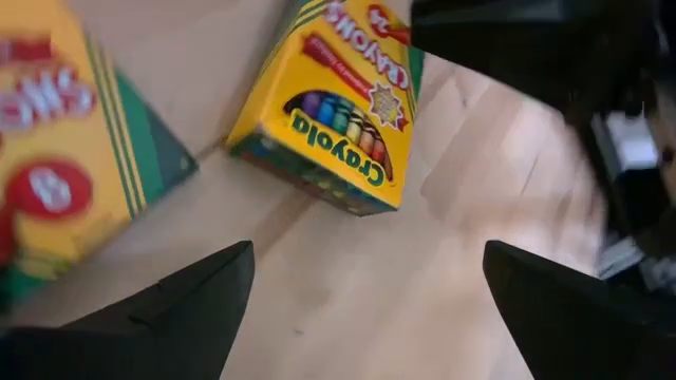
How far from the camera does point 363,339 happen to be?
0.544 feet

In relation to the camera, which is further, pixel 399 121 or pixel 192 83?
pixel 399 121

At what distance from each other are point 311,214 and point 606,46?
12.7 cm

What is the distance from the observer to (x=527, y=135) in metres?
0.326

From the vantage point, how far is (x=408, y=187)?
20.2 cm

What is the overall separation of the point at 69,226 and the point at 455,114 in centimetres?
23.0

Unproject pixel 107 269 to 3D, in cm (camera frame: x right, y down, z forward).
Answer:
(-7.2, 2.4, 10.4)

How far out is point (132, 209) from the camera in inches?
3.99

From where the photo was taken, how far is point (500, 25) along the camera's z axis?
0.131m

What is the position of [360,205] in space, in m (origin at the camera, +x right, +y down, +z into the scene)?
(0.009, 0.005, 0.154)

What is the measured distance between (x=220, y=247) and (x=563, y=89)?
0.153 meters

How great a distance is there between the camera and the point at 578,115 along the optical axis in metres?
0.136

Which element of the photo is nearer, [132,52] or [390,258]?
[132,52]

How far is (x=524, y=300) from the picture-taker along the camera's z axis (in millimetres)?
88

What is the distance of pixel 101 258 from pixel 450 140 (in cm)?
20.8

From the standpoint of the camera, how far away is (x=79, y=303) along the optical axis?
0.099 m

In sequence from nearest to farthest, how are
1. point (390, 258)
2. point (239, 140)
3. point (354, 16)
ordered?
1. point (239, 140)
2. point (354, 16)
3. point (390, 258)
